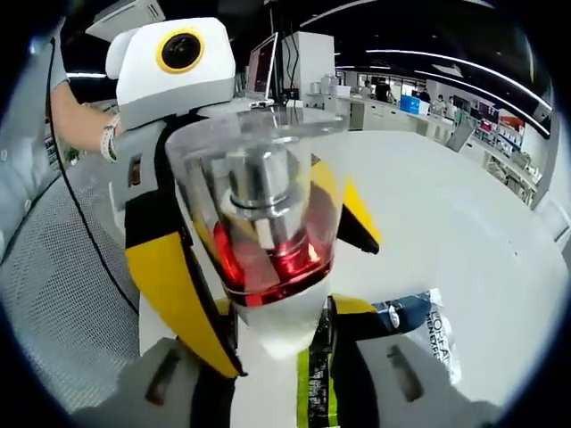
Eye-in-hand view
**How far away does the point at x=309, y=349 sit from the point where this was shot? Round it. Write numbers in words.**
Five inches

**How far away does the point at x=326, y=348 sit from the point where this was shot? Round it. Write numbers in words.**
Five inches

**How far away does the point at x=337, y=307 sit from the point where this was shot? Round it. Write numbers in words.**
Three inches

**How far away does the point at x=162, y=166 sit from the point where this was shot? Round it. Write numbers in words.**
Four inches

